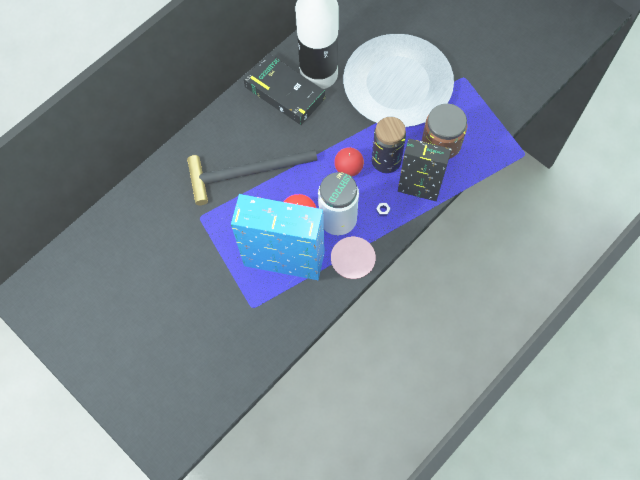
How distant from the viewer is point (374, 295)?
238.9 centimetres

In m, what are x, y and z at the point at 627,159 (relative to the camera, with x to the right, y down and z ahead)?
(1.034, -0.271, 2.555)

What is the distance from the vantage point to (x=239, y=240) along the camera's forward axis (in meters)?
1.46

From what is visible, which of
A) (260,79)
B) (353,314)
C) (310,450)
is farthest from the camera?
(353,314)

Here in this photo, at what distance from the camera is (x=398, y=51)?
1780mm

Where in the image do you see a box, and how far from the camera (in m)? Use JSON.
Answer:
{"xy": [423, 169], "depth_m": 1.527}

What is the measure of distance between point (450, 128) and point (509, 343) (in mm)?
965

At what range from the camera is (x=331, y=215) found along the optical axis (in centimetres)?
151.9

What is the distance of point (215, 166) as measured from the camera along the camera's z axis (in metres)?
1.68

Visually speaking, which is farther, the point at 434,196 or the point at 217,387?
the point at 434,196

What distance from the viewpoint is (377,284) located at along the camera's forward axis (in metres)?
2.40

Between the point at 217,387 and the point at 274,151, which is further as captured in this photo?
the point at 274,151

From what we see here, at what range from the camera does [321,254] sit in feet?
5.04

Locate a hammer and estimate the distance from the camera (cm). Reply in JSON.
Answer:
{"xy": [240, 171], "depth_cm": 164.9}

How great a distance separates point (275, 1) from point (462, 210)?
95.2 centimetres

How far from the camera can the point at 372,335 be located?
92.14 inches

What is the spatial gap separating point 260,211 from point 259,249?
11.0 centimetres

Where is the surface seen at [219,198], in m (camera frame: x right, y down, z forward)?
(-0.219, -0.090, 1.653)

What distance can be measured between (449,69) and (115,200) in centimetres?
80.9
